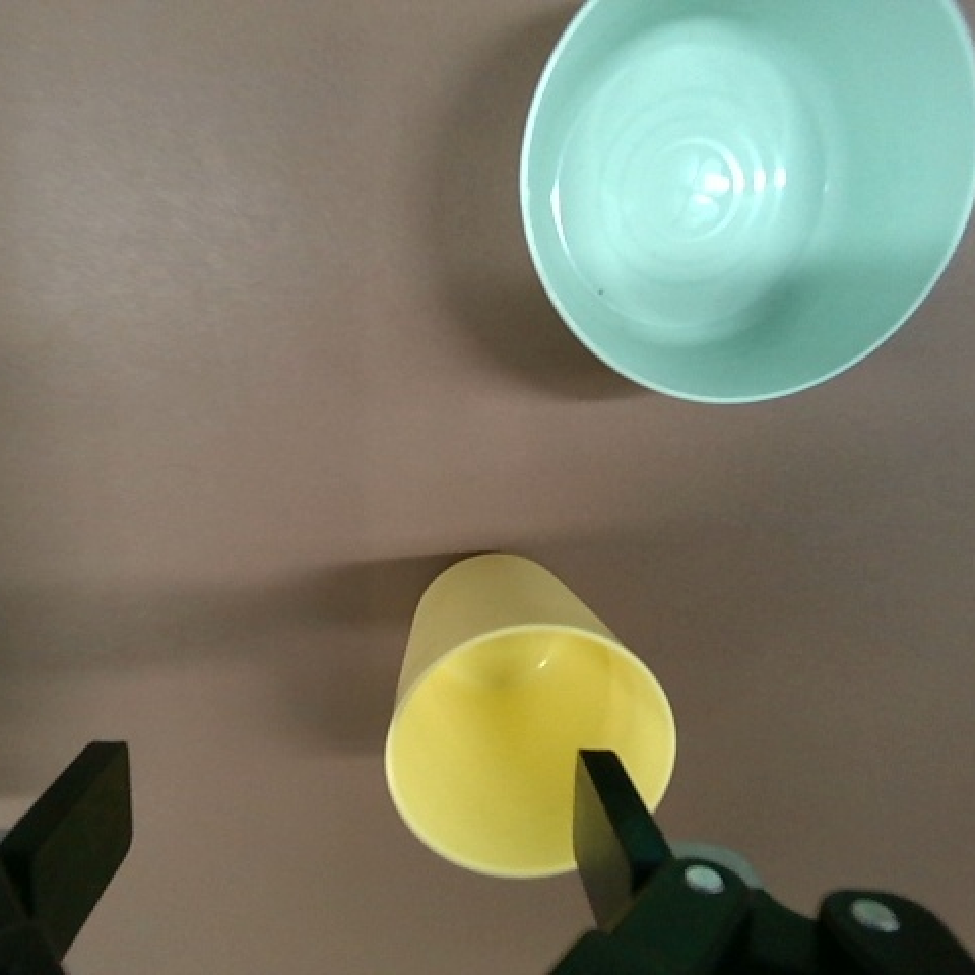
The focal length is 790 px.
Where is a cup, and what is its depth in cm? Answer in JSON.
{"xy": [514, 679], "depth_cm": 28.7}
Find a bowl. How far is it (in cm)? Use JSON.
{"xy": [750, 171], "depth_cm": 24.2}
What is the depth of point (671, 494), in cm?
27.1
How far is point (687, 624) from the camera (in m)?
0.285
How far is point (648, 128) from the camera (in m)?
0.238
